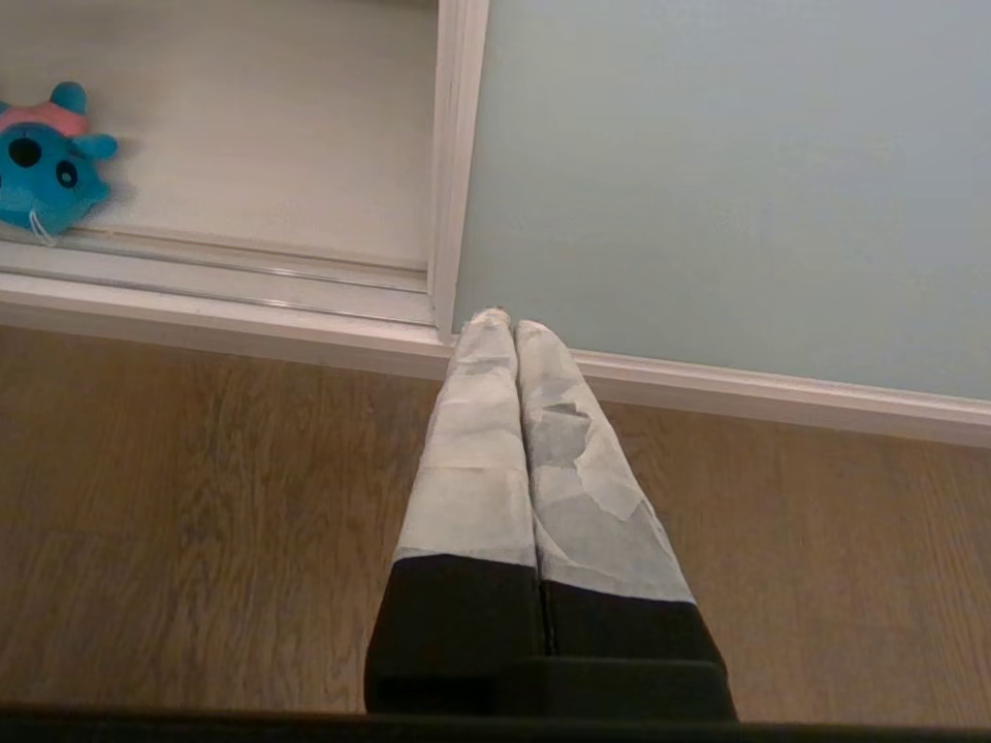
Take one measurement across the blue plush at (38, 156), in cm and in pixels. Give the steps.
Real size ≈ 14.9 cm
Endpoints: (35, 106), (43, 237)
Size in the image = √((43 − 35)² + (237 − 106)²) = 131 px
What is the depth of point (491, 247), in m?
0.585
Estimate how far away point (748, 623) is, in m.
0.743
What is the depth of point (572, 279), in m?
0.616
